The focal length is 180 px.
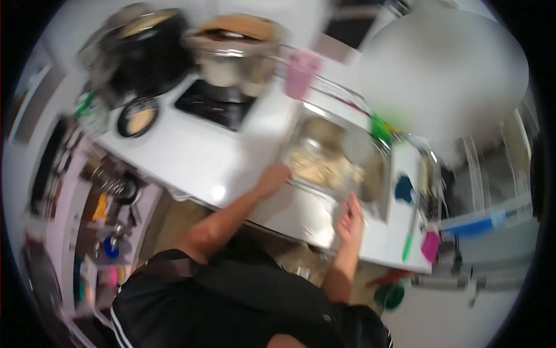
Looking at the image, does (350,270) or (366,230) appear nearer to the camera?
(350,270)

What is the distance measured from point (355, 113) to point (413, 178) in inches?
15.17

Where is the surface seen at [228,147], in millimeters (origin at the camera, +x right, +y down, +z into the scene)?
(-145, -91, 563)

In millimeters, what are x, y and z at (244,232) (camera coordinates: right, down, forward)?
(-160, 322, 969)

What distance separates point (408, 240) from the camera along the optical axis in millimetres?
508

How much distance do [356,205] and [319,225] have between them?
13.0 centimetres

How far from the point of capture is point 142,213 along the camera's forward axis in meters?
1.091

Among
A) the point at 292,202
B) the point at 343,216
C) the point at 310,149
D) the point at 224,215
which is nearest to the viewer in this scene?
the point at 224,215

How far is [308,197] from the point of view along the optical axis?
0.529 m

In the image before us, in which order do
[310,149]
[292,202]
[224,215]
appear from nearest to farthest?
[224,215]
[292,202]
[310,149]

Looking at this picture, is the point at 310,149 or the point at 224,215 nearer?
the point at 224,215

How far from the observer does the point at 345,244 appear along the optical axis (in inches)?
15.94

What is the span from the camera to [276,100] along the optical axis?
628mm

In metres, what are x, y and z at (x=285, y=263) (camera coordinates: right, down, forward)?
(0.090, 0.651, 1.208)

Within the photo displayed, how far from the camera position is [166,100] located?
46.3 cm

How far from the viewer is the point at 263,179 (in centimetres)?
43.5

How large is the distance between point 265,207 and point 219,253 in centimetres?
54.4

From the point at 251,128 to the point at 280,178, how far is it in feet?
0.740

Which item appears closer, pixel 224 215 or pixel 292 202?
pixel 224 215

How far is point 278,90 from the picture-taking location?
0.641 meters

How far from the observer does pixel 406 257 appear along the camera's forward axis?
0.477 meters

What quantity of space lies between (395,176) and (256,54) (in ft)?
2.180

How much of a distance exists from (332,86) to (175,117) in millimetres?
611
